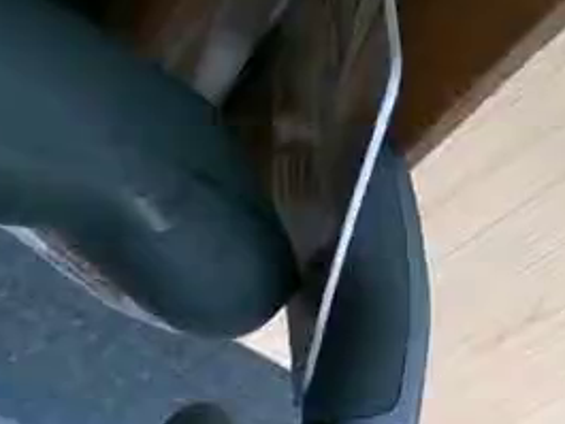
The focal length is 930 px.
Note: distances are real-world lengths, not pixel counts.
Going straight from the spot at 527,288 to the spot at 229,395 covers 130.2 cm.
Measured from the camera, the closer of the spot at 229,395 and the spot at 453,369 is the spot at 453,369.
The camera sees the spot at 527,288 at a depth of 37.1 cm.
